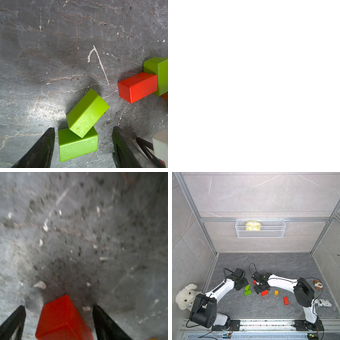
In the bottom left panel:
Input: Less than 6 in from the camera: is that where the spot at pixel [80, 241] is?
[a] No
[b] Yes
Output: b
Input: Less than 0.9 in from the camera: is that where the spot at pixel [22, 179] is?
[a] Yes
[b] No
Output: b
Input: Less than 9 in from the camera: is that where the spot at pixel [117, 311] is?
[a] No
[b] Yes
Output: b
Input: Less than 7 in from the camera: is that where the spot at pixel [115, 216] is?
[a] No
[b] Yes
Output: b
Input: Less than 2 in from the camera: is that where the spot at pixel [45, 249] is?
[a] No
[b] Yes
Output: a
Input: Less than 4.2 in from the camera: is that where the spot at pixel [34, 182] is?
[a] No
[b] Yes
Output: b
